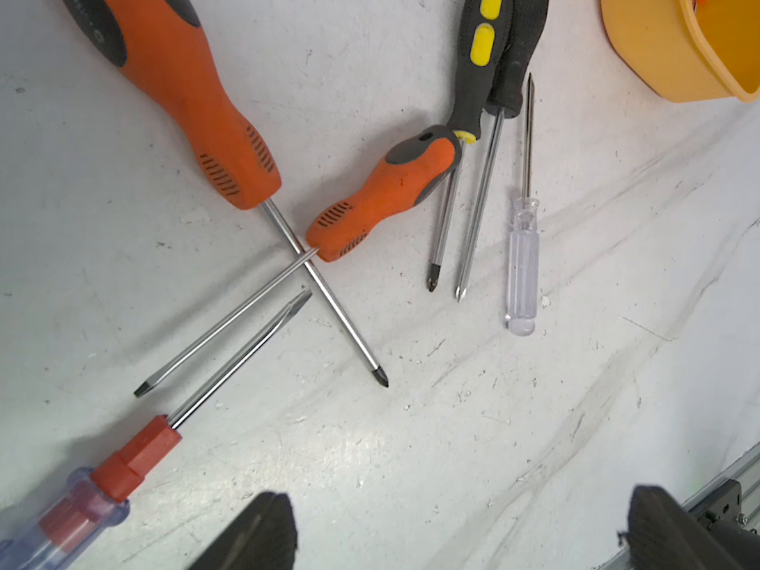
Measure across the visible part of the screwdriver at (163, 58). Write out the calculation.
True size ≈ 2.5 cm
Opposite edges: (132, 81), (203, 31)
Size in pixels = √((203 - 132)² + (81 - 31)²) = 87 px
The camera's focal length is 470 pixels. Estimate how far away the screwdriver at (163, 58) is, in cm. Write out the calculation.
Distance = focal length · true size / size in pixels = 470 · 2.5 / 87 = 13.5 cm
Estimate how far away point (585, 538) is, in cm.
33.8
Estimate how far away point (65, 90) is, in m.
0.14
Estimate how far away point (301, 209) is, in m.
0.19
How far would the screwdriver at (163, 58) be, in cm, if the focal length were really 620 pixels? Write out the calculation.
Distance = focal length · true size / size in pixels = 620 · 2.5 / 87 = 17.8 cm
